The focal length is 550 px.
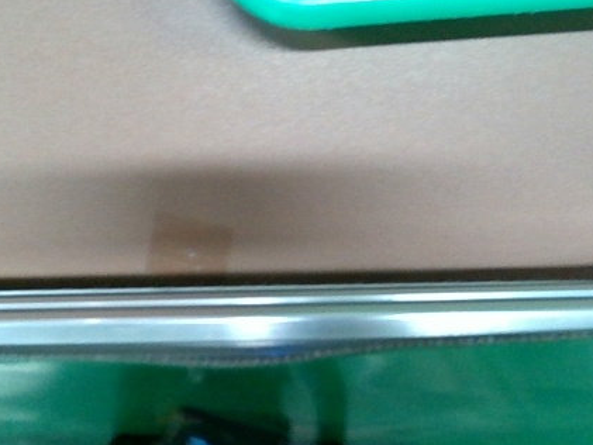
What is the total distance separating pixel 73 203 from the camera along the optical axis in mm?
193

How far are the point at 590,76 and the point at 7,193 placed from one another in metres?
0.203

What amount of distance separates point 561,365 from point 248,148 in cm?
11.6

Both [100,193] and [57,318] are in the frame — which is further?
[100,193]

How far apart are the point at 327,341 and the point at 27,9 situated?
14.6 cm

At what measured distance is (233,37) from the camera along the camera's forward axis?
0.183m

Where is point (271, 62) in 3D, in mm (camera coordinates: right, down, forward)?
(-9, -52, 184)

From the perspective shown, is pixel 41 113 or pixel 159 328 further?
pixel 41 113

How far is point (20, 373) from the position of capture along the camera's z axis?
141mm

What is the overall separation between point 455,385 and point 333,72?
106 mm

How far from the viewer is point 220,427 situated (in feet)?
0.481

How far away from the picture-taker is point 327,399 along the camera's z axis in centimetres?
15.2

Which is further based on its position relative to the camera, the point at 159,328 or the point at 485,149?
the point at 485,149

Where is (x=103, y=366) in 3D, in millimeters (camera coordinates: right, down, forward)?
(-51, 38, 138)

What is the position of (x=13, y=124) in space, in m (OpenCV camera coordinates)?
(-0.099, -0.034, 0.188)

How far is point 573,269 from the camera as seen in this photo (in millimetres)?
198

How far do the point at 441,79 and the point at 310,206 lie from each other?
0.060m

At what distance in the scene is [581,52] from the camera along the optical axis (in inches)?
7.24

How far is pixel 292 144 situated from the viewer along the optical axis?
0.190 m

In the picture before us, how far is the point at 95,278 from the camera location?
0.652ft

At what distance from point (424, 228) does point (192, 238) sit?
0.272 feet
